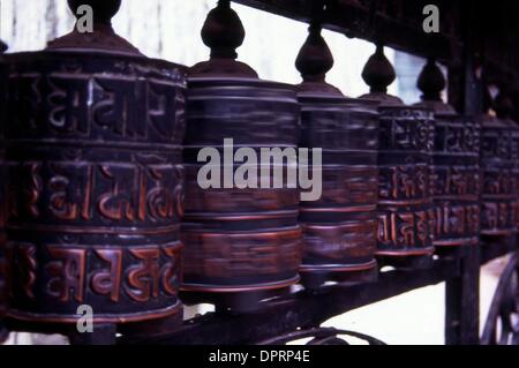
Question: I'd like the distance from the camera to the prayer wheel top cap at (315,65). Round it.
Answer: ~6 feet

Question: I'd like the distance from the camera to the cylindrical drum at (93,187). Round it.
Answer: ~4 feet

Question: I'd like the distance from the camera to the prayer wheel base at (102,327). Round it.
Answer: ~4 feet

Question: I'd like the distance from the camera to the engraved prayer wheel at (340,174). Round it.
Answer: ~6 feet

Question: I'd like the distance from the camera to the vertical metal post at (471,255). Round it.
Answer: ~8 feet

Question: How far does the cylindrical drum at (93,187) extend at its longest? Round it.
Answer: ~1 foot

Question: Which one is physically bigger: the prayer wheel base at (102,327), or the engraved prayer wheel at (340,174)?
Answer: The engraved prayer wheel

